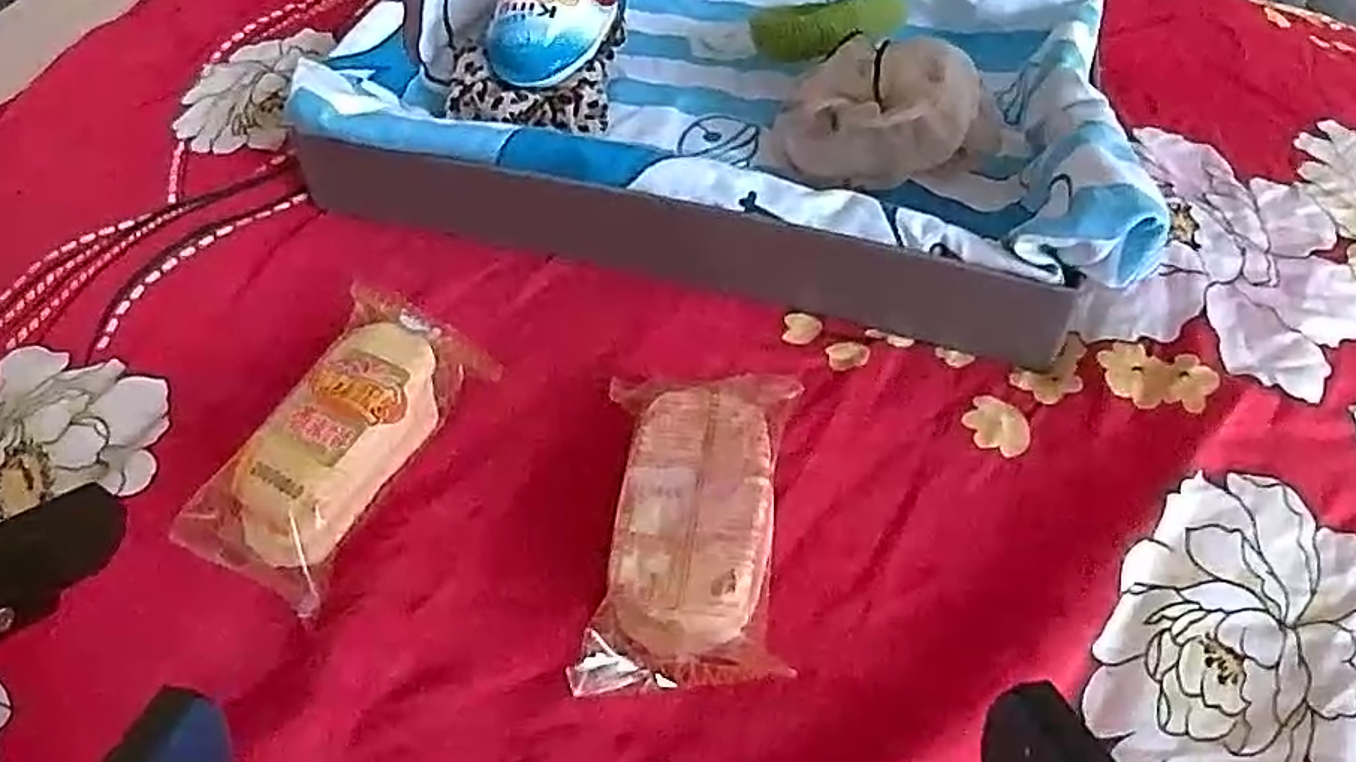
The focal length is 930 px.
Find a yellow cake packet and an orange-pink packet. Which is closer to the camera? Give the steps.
Yellow cake packet: pixel (324, 454), depth ≈ 26.0 cm
Orange-pink packet: pixel (698, 529), depth ≈ 23.3 cm
Compare the depths: 23.3 < 26.0
Answer: orange-pink packet
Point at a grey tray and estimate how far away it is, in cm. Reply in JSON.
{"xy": [698, 259], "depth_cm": 30.5}
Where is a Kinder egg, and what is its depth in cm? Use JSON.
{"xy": [556, 27], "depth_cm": 34.7}
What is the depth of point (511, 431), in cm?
28.3
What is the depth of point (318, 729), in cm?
22.8
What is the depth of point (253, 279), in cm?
34.2
